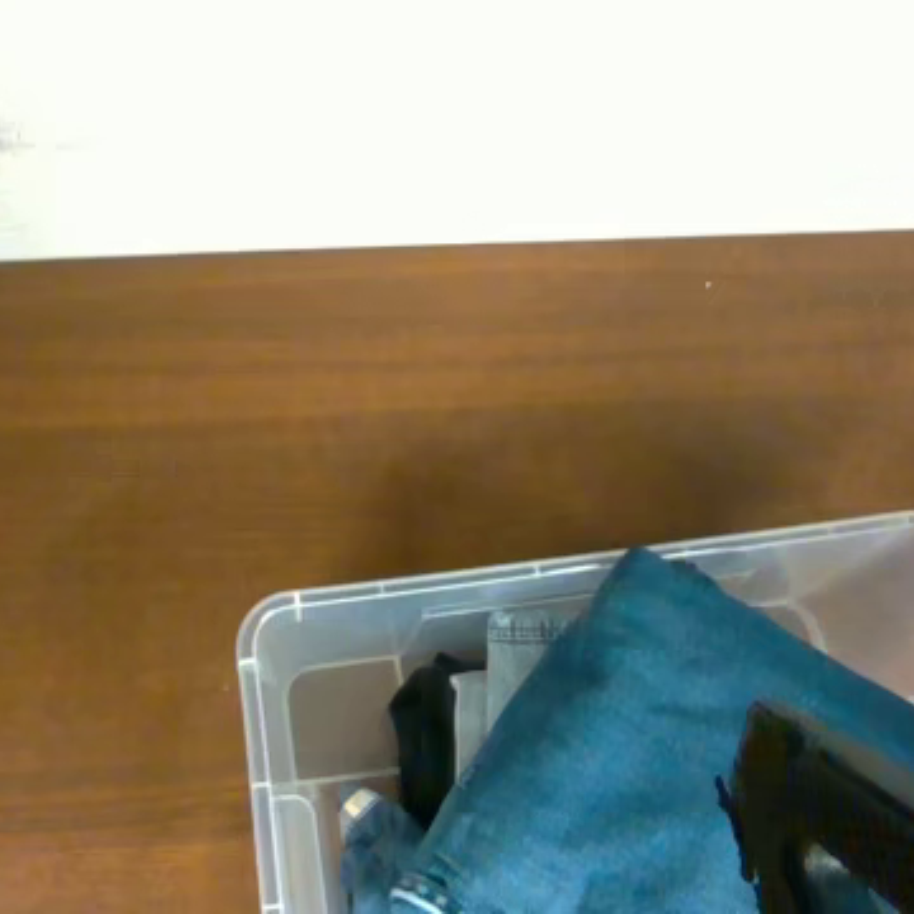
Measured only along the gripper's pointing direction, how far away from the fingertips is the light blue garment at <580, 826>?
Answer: Approx. 190 mm.
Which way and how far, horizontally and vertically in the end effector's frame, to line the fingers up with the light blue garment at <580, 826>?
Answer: 107 mm right and 240 mm down.
